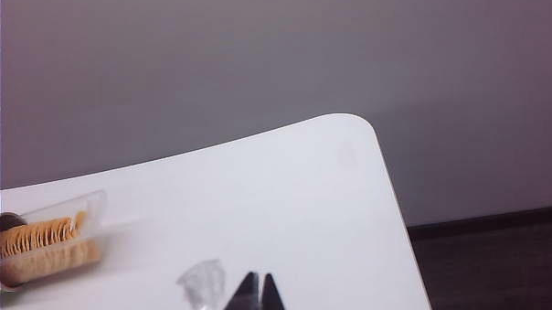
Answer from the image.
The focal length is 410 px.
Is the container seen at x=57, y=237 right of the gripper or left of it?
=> left
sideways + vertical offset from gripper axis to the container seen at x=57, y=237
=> left 8.3 in, down 8.0 in
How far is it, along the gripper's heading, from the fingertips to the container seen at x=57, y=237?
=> 7.7 in
